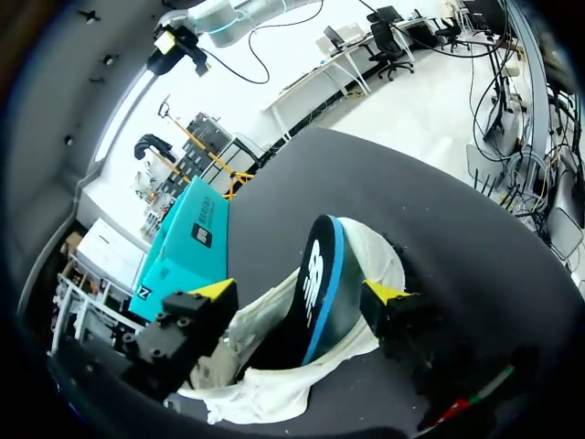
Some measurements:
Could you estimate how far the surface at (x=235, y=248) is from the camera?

about 43.9 cm

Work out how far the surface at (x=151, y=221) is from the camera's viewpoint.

about 273.5 cm

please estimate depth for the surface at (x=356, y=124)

about 200.1 cm

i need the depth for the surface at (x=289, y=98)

about 262.2 cm

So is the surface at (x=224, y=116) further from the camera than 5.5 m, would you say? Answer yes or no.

no

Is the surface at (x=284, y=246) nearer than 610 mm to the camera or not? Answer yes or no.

yes

